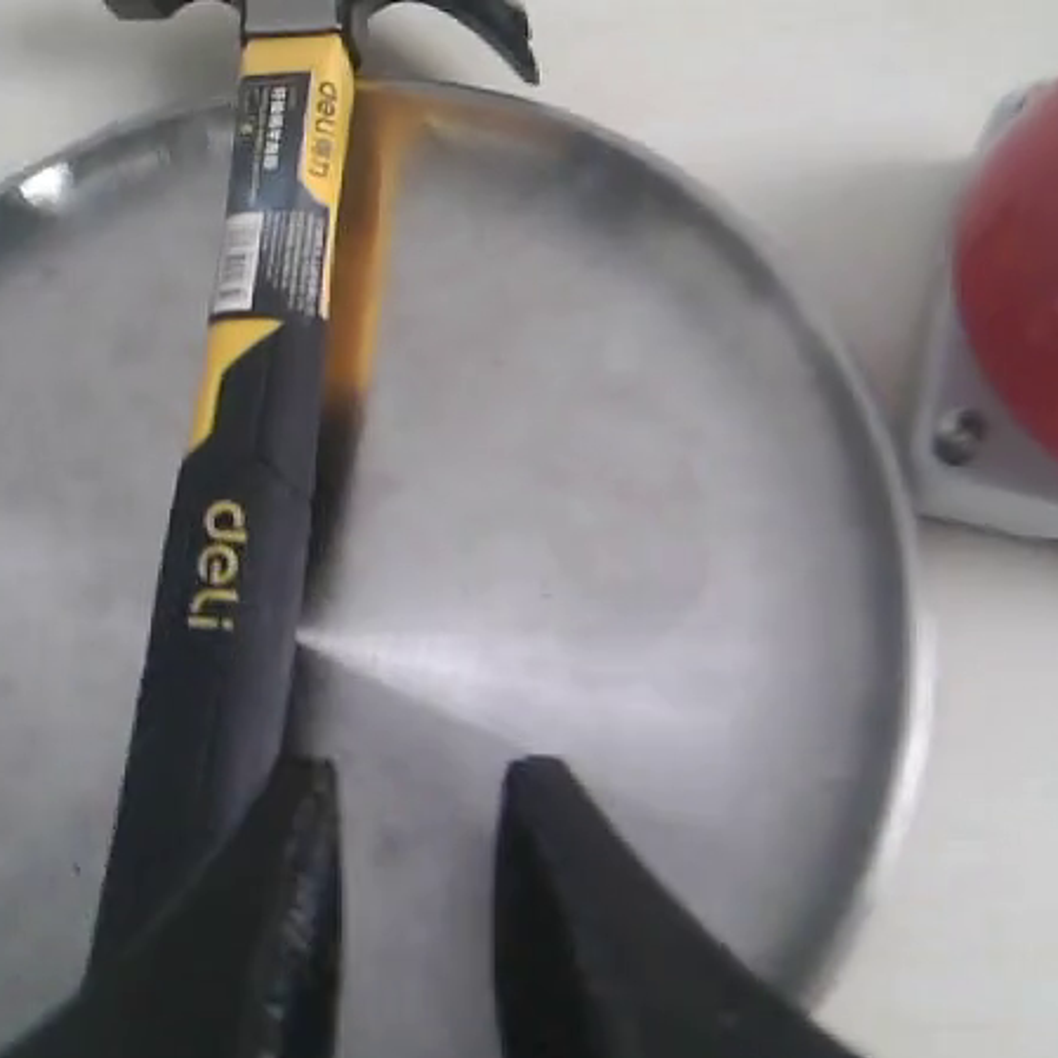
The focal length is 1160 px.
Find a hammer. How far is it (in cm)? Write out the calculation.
Location: (217, 672)
Endpoints: (177, 478), (312, 498)
Apparent size = sqrt((312 - 177)^2 + (498 - 478)^2) = 136 px
Physical size: about 2.9 cm
Depth = focal length * physical size / apparent size = 1160 * 2.9 / 136 = 24.7 cm
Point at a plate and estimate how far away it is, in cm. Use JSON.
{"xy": [616, 547], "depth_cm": 25.3}
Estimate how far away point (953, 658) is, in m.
0.235
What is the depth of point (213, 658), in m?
0.229
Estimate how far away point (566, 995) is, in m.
0.075
